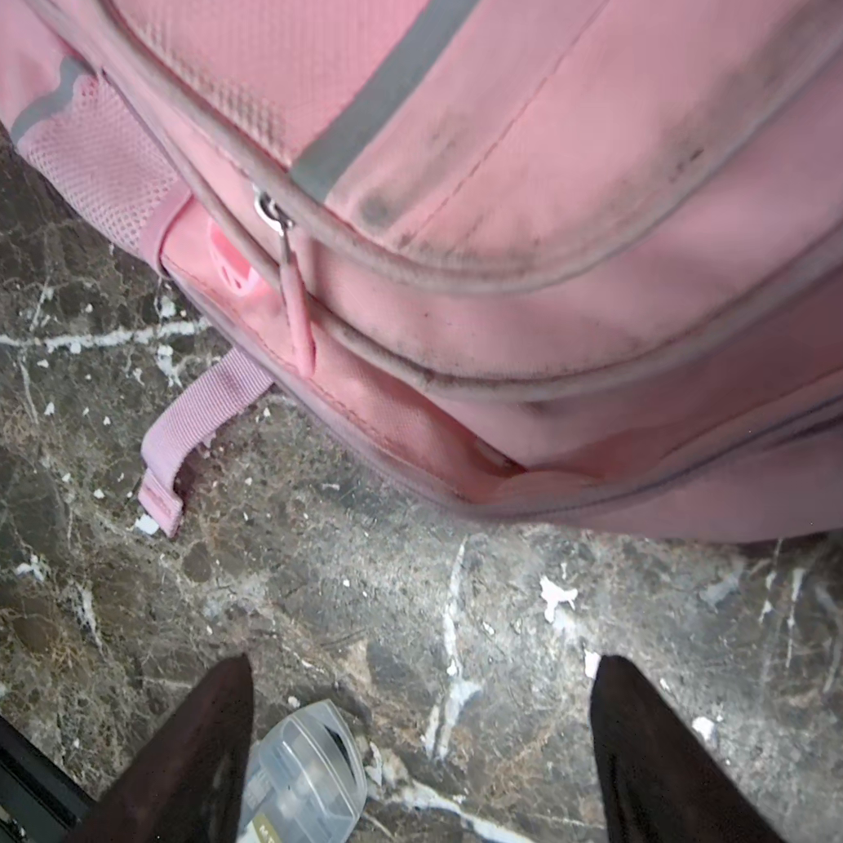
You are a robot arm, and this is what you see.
How far ahead of your fingertips is the pink strap at (x=184, y=450), counting only the way the gripper faces? Use cm. Answer: 12.1cm
Right or left: which way to slide the gripper toward the pink strap at (x=184, y=450)? Answer: left
